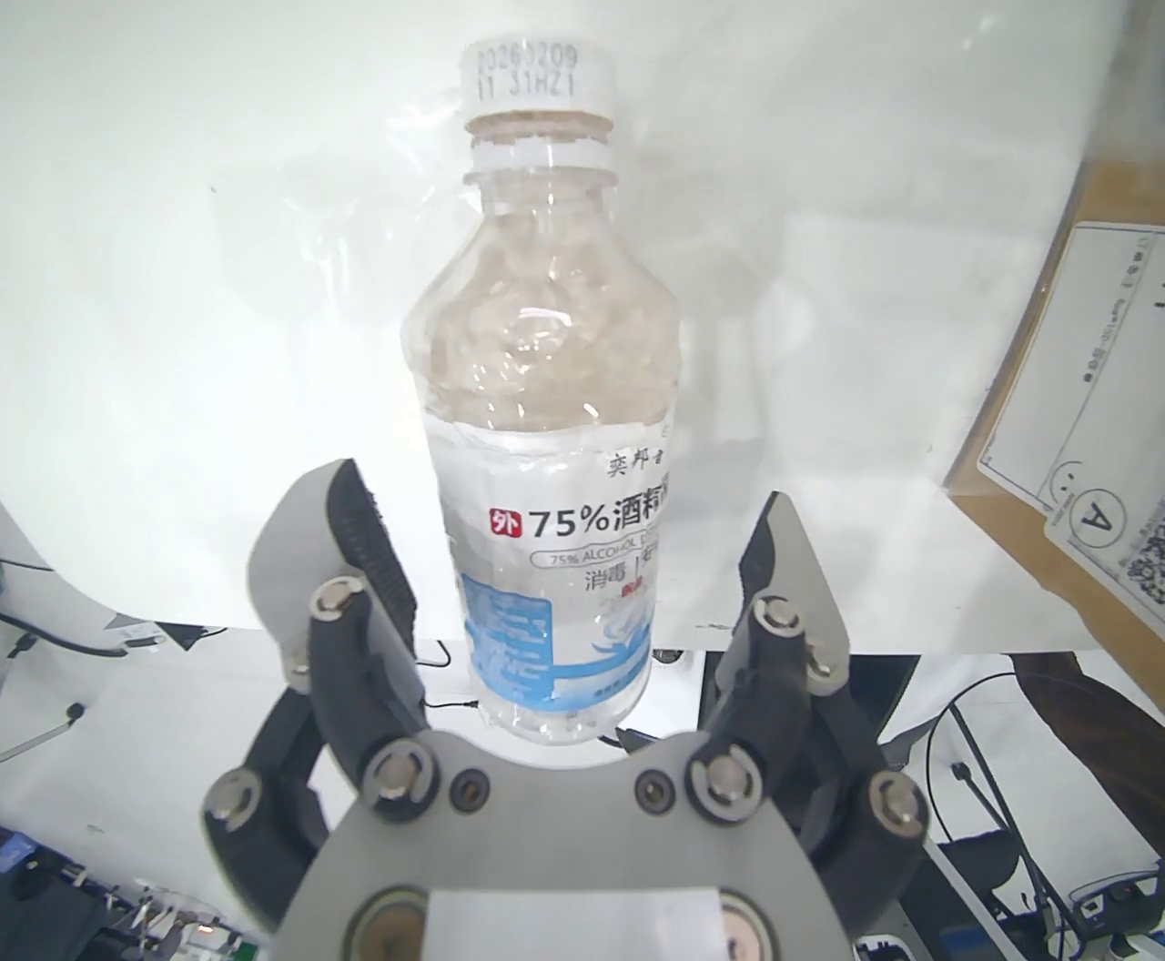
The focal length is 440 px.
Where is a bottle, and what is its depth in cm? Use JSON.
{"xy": [543, 345], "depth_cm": 8.2}
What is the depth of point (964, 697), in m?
1.230
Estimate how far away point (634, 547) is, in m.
0.103
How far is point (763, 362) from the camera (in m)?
0.134
